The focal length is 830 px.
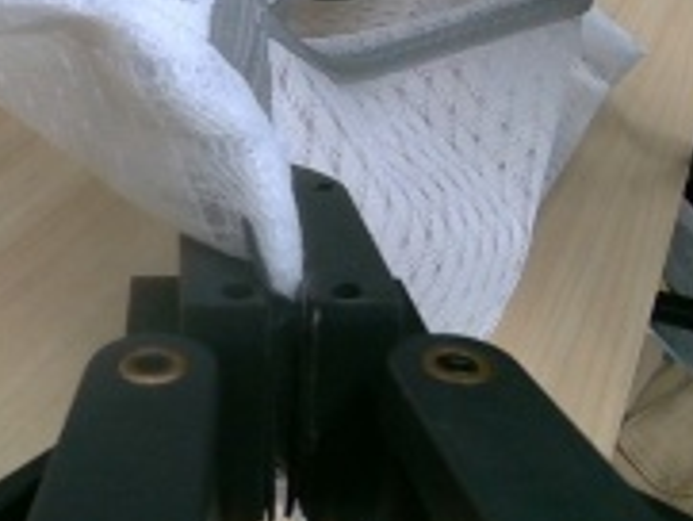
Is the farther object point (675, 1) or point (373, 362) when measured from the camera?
point (675, 1)

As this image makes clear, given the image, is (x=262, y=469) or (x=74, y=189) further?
(x=74, y=189)

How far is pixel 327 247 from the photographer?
9.3 cm

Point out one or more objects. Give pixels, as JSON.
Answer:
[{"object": "grey zip tape", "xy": [243, 40]}]

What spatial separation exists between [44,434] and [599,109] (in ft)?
0.80

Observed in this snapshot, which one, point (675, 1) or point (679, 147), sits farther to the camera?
point (675, 1)

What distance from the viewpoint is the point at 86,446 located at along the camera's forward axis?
0.06 meters

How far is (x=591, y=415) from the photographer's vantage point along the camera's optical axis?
0.816ft

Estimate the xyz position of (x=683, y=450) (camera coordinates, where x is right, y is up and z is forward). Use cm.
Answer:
(12.9, -7.4, 37.0)

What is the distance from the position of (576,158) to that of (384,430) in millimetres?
235

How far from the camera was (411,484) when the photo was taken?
0.246ft

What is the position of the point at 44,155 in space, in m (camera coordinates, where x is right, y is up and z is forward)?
(-0.061, 0.021, 0.159)

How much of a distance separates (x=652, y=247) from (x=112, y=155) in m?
0.24

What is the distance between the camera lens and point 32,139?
0.521 feet

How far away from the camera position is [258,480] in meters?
0.08

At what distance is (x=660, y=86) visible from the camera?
1.192ft

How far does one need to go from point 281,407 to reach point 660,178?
10.83 inches

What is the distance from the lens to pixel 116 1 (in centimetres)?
8.4
